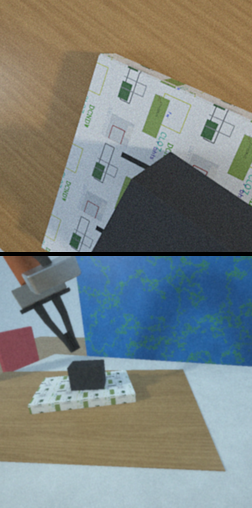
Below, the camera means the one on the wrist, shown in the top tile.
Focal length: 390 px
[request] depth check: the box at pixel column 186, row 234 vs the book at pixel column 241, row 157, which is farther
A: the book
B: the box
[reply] A: the book
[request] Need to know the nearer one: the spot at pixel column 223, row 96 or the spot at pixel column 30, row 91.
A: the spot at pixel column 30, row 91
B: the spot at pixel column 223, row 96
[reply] B: the spot at pixel column 223, row 96
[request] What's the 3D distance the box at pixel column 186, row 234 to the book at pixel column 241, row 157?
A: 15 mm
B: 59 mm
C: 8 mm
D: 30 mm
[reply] B: 59 mm
